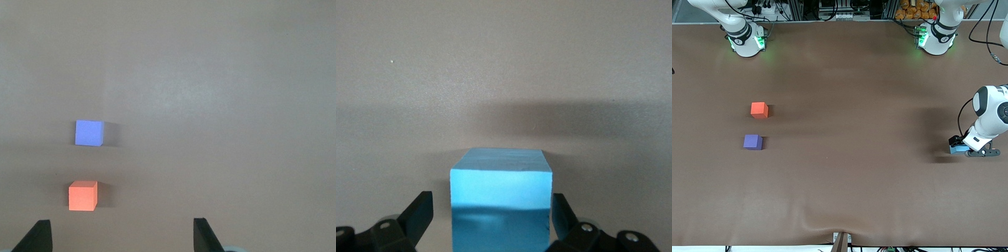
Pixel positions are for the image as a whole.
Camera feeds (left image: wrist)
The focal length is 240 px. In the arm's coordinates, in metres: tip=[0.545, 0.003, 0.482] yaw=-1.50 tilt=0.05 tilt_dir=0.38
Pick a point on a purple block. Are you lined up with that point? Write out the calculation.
Purple block: at (89, 133)
Going straight down, the gripper lands at: (135, 144)
Gap right in the image ~ -0.111 m
Gap up in the image ~ 0.035 m
Image right, in the arm's axes = (cos(yaw), sin(yaw)) = (cos(-1.50), sin(-1.50)) = (0.071, -0.997)
Image up, in the arm's axes = (-sin(yaw), cos(yaw)) = (0.997, 0.071)
Move = gap right * image right + gap up * image up = -0.111 * (0.071, -0.997) + 0.035 * (0.997, 0.071) = (0.027, 0.113) m
New position = tip + move = (0.545, 0.003) + (0.027, 0.113) = (0.572, 0.116) m
Distance to move = sqrt(0.027**2 + 0.113**2) = 0.116 m
Lined up (within 0.02 m)? 0.116 >= 0.02, so no
